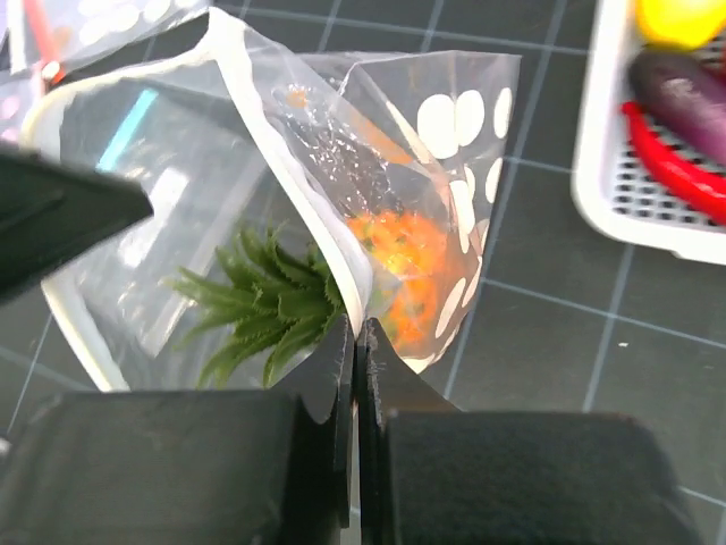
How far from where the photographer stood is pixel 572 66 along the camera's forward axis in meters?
0.381

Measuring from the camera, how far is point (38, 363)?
46.8 centimetres

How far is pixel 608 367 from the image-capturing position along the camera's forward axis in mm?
341

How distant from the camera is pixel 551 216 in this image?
0.367m

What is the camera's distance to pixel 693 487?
0.317 meters

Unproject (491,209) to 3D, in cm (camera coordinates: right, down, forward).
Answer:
(10.9, -5.3, 38.0)

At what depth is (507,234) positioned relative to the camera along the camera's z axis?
0.374 meters

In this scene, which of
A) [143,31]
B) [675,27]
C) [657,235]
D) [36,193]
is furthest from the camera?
[143,31]

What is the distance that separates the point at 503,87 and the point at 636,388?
27.2cm

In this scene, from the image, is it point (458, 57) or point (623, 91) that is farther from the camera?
point (458, 57)

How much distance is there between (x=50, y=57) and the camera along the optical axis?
1.686ft

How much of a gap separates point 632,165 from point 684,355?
0.153 meters

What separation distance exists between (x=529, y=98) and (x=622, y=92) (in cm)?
7.2

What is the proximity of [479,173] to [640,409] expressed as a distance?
22.4cm

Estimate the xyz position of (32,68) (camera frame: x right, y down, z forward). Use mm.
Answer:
(-392, -239, 518)

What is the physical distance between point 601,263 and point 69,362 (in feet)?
1.703

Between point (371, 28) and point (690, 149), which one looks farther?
point (371, 28)

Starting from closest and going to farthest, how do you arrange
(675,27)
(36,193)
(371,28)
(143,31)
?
(36,193)
(675,27)
(371,28)
(143,31)

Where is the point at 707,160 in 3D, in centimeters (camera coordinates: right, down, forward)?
(26.2, -8.5, 33.6)

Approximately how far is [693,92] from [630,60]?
58mm

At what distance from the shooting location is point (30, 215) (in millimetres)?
165

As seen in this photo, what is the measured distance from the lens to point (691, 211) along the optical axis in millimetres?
339

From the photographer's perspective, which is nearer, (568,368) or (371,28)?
(568,368)
